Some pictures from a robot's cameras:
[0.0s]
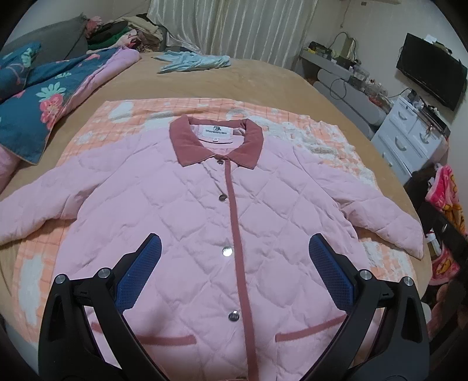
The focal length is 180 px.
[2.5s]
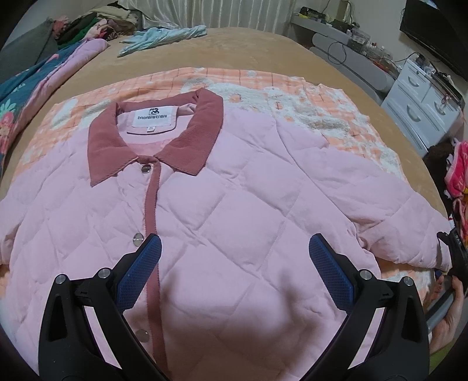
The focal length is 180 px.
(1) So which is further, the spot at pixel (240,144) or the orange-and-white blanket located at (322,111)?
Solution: the orange-and-white blanket located at (322,111)
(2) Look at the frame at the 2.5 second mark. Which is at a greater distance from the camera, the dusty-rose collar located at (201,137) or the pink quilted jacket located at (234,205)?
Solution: the dusty-rose collar
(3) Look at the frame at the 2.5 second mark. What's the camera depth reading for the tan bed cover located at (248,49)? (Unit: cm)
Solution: approx. 60.6 centimetres
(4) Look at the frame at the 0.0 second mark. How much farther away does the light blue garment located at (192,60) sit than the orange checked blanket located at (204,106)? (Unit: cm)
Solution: approx. 33.2 centimetres
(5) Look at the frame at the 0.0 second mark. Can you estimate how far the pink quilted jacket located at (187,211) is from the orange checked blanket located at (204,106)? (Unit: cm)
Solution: approx. 41.8 centimetres
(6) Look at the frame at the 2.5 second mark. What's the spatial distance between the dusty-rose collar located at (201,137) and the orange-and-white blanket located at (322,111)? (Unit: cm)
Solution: approx. 28.4 centimetres
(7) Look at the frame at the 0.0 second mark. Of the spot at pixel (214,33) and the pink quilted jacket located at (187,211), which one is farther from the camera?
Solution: the spot at pixel (214,33)
